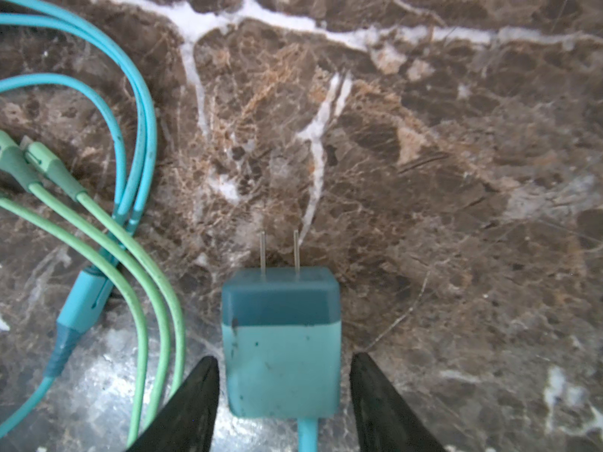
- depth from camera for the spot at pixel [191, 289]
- 4.3 in
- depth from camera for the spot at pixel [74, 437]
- 4.3 in
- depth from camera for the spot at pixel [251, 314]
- 3.3 in
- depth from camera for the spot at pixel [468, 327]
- 4.5 in
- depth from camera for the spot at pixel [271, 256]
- 4.3 in
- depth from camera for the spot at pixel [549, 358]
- 4.6 in
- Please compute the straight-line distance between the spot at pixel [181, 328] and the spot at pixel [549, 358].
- 6.1 in
